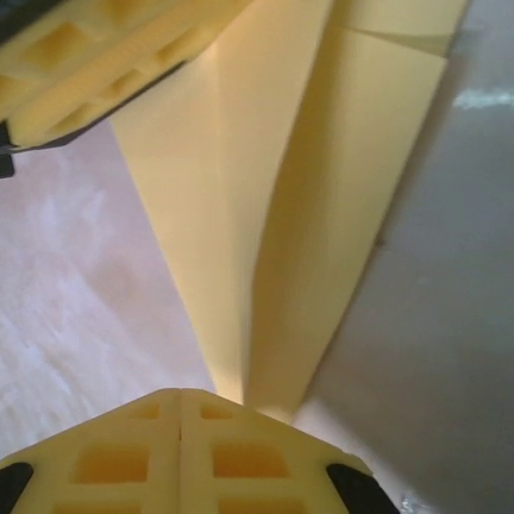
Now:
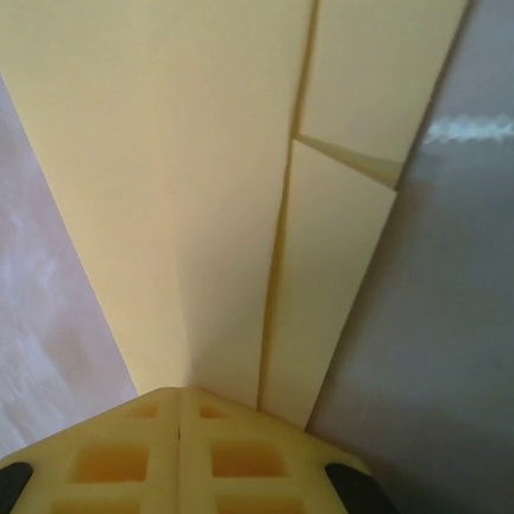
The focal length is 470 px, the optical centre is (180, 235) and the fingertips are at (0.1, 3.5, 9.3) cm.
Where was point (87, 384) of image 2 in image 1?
[136, 309]
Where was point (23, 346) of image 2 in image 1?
[64, 285]
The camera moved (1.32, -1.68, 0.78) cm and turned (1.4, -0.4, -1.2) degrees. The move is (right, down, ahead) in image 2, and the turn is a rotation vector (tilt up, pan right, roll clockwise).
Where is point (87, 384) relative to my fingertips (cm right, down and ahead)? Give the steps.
In image 1: (136, 309)
Lens distortion: small
Corrected for the turn = (136, 309) rotated by (-1.4, 0.4, 1.2) degrees = (137, 320)
Parallax in y = 320 − 384 = -64 px
Pixels from centre = 320 − 235 = 85 px
Depth = (focal length × move down − pixels from centre × move ahead) / parallax = (470 × (-1.68) − 85 × 0.78) / (-64) = (-789.6 − 66.3) / (-64) = -855.9 / (-64) = 13.4 cm
Right of the camera = (x − centre x) × depth / focal length = (87 − 180) × 13.4 / 470 = -2.7 cm
Down from the camera = (y − centre y) × depth / focal length = (384 − 235) × 13.4 / 470 = 4.2 cm
From the fingertips = (right, down, depth) − fingertips = (-2.7, 4.2, 13.4) − (0.1, 3.5, 9.3) = (-2.8, 0.7, 4.1) cm
Is that point where the fingertips would close? no
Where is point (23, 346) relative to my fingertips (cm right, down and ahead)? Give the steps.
In image 1: (64, 285)
Lens distortion: small
Corrected for the turn = (64, 285) rotated by (-1.4, 0.4, 1.2) degrees = (66, 294)
Parallax in y = 294 − 346 = -52 px
Pixels from centre = 294 − 235 = 59 px
Depth = (focal length × move down − pixels from centre × move ahead) / parallax = (470 × (-1.68) − 59 × 0.78) / (-52) = (-789.6 − 46.02) / (-52) = -835.62 / (-52) = 16.1 cm
Right of the camera = (x − centre x) × depth / focal length = (23 − 180) × 16.1 / 470 = -5.4 cm
Down from the camera = (y − centre y) × depth / focal length = (346 − 235) × 16.1 / 470 = 3.8 cm
From the fingertips = (right, down, depth) − fingertips = (-5.4, 3.8, 16.1) − (0.1, 3.5, 9.3) = (-5.5, 0.3, 6.8) cm
Is that point where the fingertips would close? no
